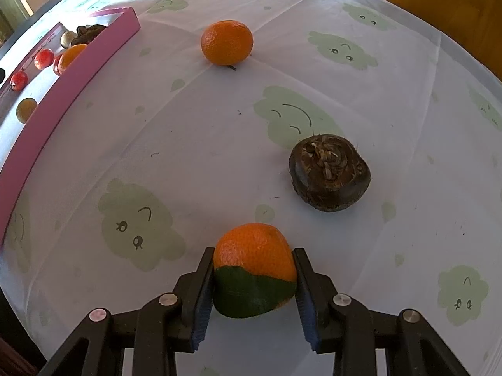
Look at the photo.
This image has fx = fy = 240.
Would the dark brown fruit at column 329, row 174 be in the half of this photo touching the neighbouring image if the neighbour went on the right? Yes.
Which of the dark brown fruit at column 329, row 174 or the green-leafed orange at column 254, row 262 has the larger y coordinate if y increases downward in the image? The green-leafed orange.
